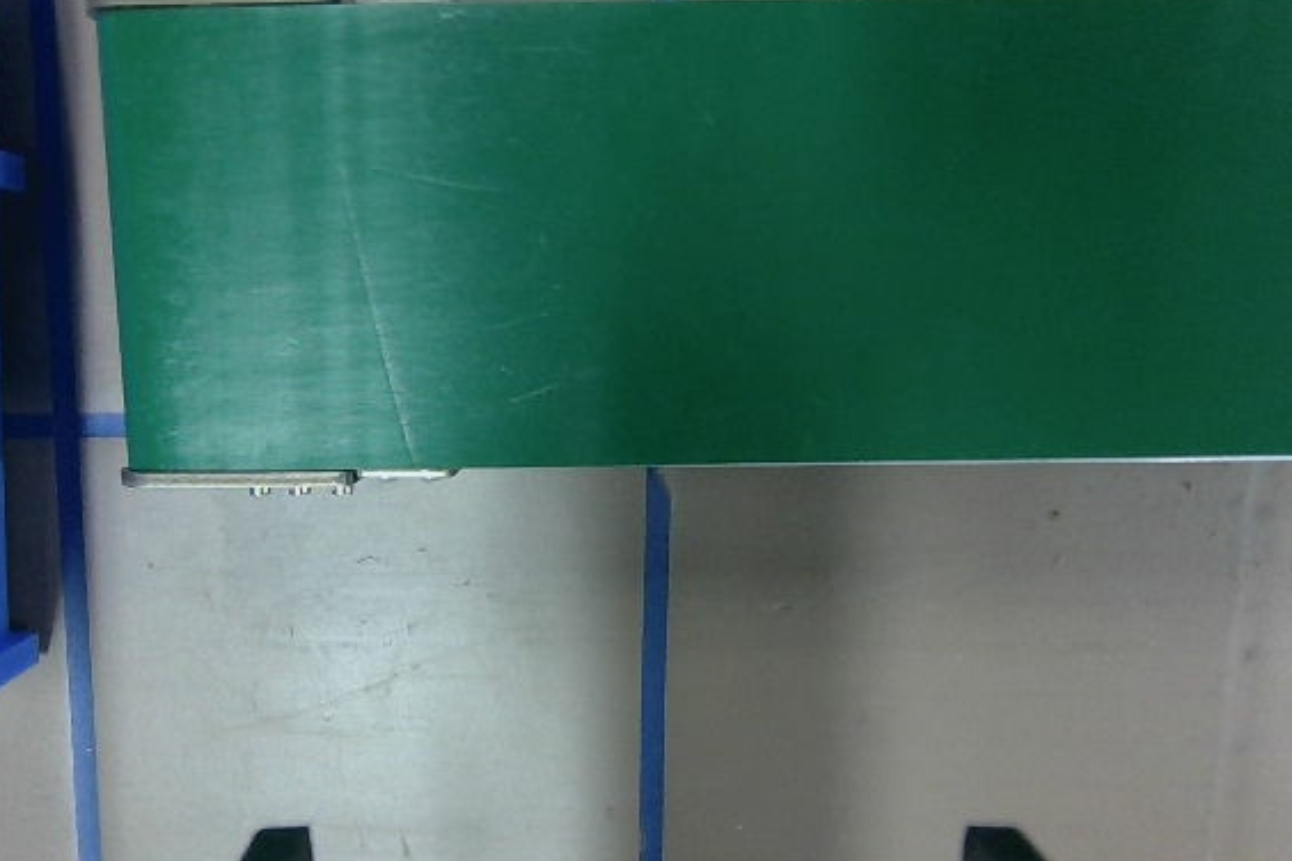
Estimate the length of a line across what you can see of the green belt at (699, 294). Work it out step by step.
Physical span: about 14.9 cm
Edges: (695, 3), (702, 463)
Span in pixels = sqrt((702 - 695)^2 + (463 - 3)^2) = 460 px
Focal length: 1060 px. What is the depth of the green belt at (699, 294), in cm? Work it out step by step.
Distance from the camera = focal length * physical span / span in pixels = 1060 * 14.9 / 460 = 34.3 cm
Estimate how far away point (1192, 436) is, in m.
0.36
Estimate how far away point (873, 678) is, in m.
0.44
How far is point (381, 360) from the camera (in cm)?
35.7
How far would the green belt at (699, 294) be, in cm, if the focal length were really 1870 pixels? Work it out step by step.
Distance from the camera = focal length * physical span / span in pixels = 1870 * 14.9 / 460 = 60.6 cm
